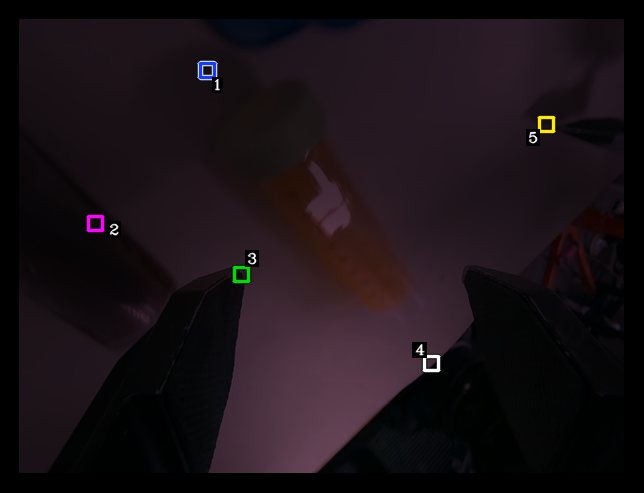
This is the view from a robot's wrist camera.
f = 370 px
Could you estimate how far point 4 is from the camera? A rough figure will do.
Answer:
0.25 m
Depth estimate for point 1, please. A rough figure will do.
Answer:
0.11 m
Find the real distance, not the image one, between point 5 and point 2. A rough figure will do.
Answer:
0.26 m
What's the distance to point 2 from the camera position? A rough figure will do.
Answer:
0.11 m
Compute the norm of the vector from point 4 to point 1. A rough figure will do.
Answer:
0.22 m
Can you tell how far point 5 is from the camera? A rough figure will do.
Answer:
0.24 m
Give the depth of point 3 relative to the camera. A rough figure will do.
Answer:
0.10 m
